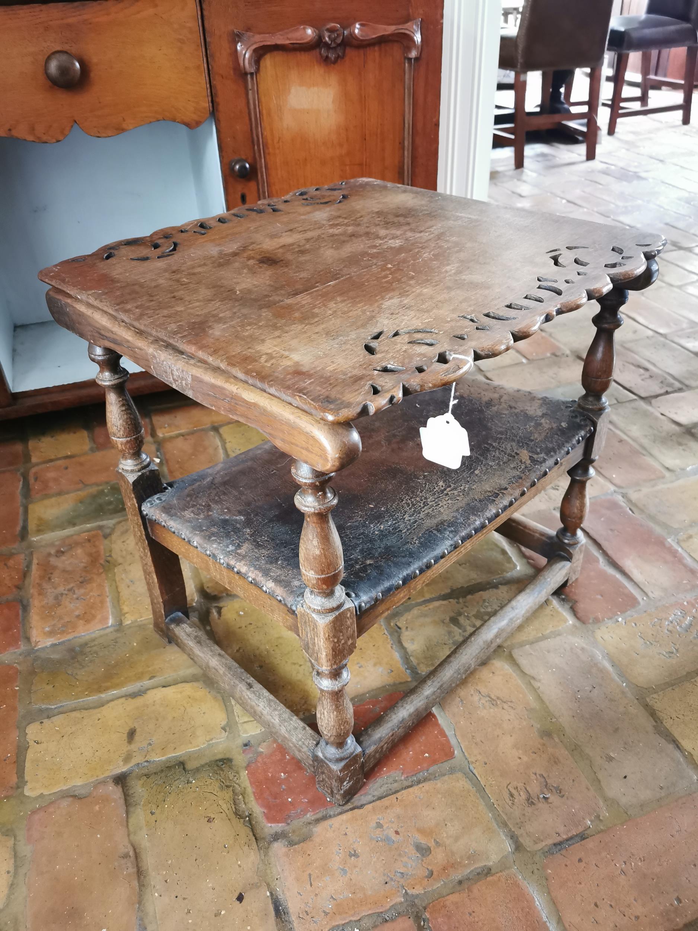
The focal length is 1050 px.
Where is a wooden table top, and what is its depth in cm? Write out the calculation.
Pixel: (351, 291)
Edges: (39, 276), (644, 267)
Size in the image = √((644 - 39)² + (276 - 267)²) = 605 px
True size ≈ 64.0 cm
Distance = focal length × true size / size in the image = 1050 × 64.0 / 605 = 111.1 cm
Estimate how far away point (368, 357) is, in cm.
95.5
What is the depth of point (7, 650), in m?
1.387
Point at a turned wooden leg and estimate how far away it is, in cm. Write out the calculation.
Pixel: (328, 634)
Edges: (305, 464), (341, 801)
Size in the image = √((341 - 305)² + (801 - 464)²) = 339 px
True size ≈ 33.5 cm
Distance = focal length × true size / size in the image = 1050 × 33.5 / 339 = 103.8 cm
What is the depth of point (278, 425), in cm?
92.6
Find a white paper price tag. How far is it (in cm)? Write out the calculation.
Pixel: (445, 438)
Edges: (447, 467), (453, 384)
Size in the image = √((453 - 447)² + (467 - 384)²) = 83 px
True size ≈ 8.4 cm
Distance = focal length × true size / size in the image = 1050 × 8.4 / 83 = 106.3 cm
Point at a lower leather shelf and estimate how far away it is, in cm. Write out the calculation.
Pixel: (378, 491)
Edges: (188, 543), (590, 431)
Size in the image = √((590 - 188)² + (543 - 431)²) = 417 px
True size ≈ 47.7 cm
Distance = focal length × true size / size in the image = 1050 × 47.7 / 417 = 120.1 cm
